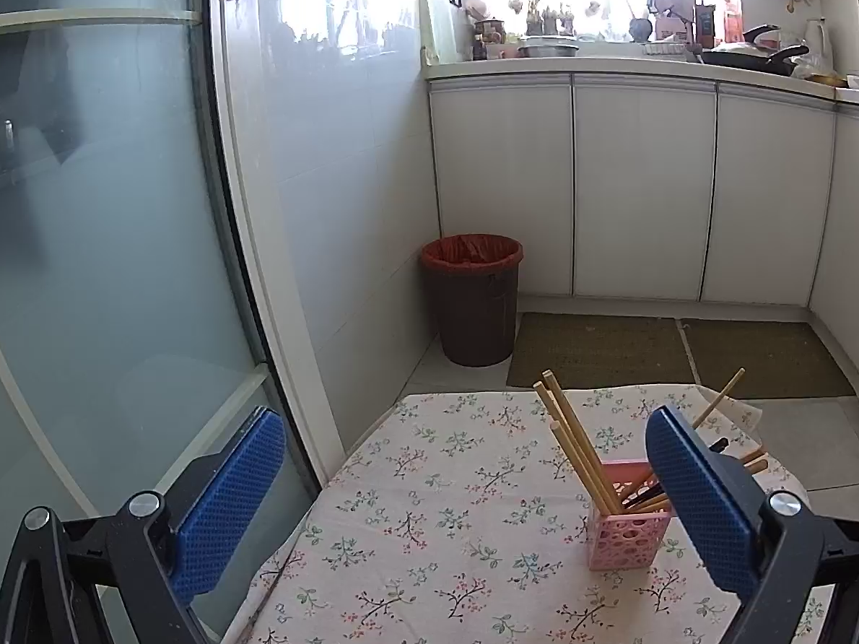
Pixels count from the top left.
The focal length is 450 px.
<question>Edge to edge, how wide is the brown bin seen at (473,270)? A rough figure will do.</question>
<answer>22 cm</answer>
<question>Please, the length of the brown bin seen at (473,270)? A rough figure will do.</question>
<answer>37 cm</answer>
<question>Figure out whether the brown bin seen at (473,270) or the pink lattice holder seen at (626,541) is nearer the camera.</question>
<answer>the pink lattice holder</answer>
